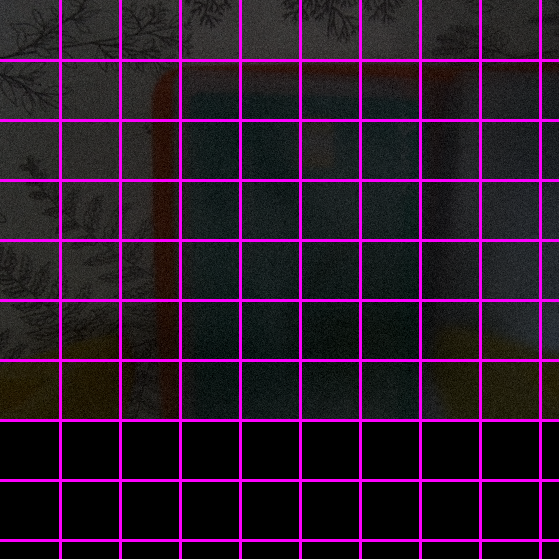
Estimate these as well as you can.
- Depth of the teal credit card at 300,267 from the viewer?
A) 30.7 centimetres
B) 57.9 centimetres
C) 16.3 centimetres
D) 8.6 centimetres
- D)
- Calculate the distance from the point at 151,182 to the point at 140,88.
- 2.2 centimetres
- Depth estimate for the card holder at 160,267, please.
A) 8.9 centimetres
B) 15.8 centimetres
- A)
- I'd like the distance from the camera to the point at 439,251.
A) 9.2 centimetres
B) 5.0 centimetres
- A)
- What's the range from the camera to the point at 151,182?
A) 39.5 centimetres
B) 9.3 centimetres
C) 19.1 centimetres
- B)
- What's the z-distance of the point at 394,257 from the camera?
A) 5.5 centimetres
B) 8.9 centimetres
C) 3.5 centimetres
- B)
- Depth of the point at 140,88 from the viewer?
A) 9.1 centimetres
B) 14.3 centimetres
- A)
